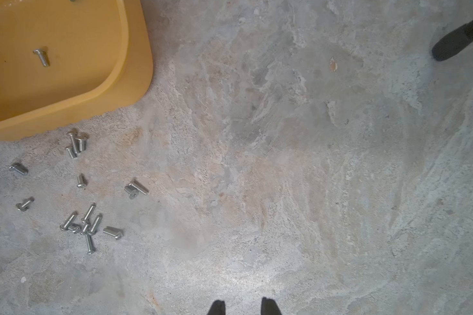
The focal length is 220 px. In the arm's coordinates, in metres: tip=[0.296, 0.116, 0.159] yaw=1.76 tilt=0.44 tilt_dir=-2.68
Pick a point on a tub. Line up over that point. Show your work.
Tub: at (65, 51)
Going straight down, the gripper lands at: (261, 228)
Gap right in the image ≈ -0.223 m
Gap up in the image ≈ 0.185 m
Image right, in the arm's axes = (cos(yaw), sin(yaw)) = (cos(1.76), sin(1.76)) = (-0.188, 0.982)
Image up, in the arm's axes = (-sin(yaw), cos(yaw)) = (-0.982, -0.188)
Move = gap right * image right + gap up * image up = -0.223 * (-0.188, 0.982) + 0.185 * (-0.982, -0.188) = (-0.140, -0.254) m
Goal = tip + move = (0.296, 0.116) + (-0.140, -0.254) = (0.156, -0.138) m
Length of the move = sqrt((-0.140)^2 + (-0.254)^2) = 0.290 m
Lined up before moving (within 0.02 m)? 0.290 >= 0.02, so no
